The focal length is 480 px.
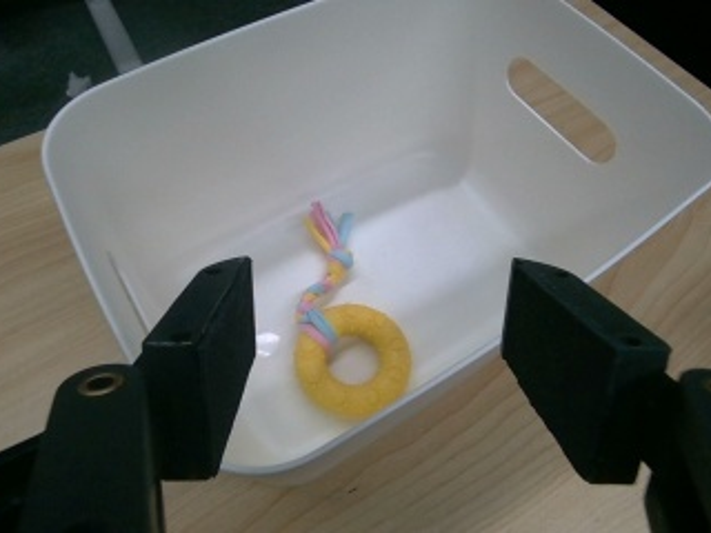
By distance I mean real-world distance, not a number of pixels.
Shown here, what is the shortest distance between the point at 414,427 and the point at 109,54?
143.7cm

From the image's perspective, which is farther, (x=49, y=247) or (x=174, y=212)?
(x=49, y=247)

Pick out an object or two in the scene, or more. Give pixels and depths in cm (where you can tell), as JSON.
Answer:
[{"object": "yellow ring toy", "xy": [325, 376]}, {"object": "bin", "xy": [196, 109], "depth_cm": 23.9}]

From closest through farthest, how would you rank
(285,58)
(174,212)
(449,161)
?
(285,58) → (174,212) → (449,161)

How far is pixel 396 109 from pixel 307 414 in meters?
0.211

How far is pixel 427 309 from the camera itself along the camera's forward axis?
12.71 inches

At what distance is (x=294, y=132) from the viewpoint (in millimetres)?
295

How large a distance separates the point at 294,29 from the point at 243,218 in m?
0.127

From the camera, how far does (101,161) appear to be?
0.717ft

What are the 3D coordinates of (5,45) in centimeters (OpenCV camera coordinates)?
(-98.8, -62.4, 130.7)

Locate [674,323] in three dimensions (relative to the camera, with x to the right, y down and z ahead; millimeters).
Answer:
(219, 39, 339)

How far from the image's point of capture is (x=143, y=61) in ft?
4.297

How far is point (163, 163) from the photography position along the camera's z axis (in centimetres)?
24.9

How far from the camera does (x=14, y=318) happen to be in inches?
11.75

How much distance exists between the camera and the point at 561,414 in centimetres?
8.4

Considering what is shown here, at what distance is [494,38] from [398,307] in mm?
178

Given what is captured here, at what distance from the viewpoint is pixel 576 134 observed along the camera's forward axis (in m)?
0.415

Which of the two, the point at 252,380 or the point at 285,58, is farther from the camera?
the point at 252,380
